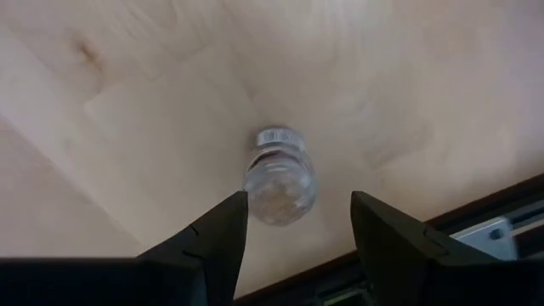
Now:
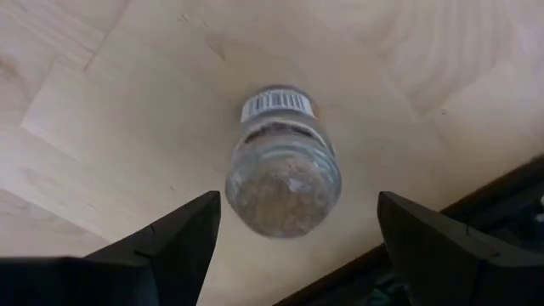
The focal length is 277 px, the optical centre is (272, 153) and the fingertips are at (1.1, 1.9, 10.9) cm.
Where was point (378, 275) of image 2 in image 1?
[318, 286]
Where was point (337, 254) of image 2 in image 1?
[290, 264]
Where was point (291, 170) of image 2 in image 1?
[288, 181]
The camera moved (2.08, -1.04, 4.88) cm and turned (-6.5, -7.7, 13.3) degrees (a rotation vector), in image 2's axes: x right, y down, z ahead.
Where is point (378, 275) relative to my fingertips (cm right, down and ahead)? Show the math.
In image 1: (318, 286)
Lens distortion: small
Without the rotation = (318, 286) rotated by (6.5, 7.7, -13.3) degrees = (380, 236)
Parallax in y = 236 - 275 = -39 px
Pixels from centre = 236 - 153 = 83 px
Depth = (focal length * move down - pixels from centre * move ahead) / parallax = (277 * (-1.04) - 83 * 4.88) / (-39) = (-288.08 - 405.04) / (-39) = -693.12 / (-39) = 17.8 cm
Right of the camera = (x - centre x) * depth / focal length = (378 - 272) * 17.8 / 277 = 6.8 cm
Down from the camera = (y - centre y) * depth / focal length = (275 - 153) * 17.8 / 277 = 7.8 cm
Offset = (right, down, depth) - fingertips = (6.8, 7.8, 17.8) - (1.1, 1.9, 10.9) = (5.7, 5.9, 6.9) cm
Between the fingers? no
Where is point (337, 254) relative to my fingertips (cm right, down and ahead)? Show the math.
In image 1: (290, 264)
Lens distortion: small
Without the rotation = (290, 264) rotated by (6.5, 7.7, -13.3) degrees = (348, 220)
Parallax in y = 220 - 254 = -34 px
Pixels from centre = 220 - 153 = 67 px
Depth = (focal length * move down - pixels from centre * move ahead) / parallax = (277 * (-1.04) - 67 * 4.88) / (-34) = (-288.08 - 326.96) / (-34) = -615.04 / (-34) = 18.1 cm
Right of the camera = (x - centre x) * depth / focal length = (337 - 272) * 18.1 / 277 = 4.2 cm
Down from the camera = (y - centre y) * depth / focal length = (254 - 153) * 18.1 / 277 = 6.6 cm
Offset = (right, down, depth) - fingertips = (4.2, 6.6, 18.1) - (1.1, 1.9, 10.9) = (3.1, 4.7, 7.2) cm
Between the fingers? no
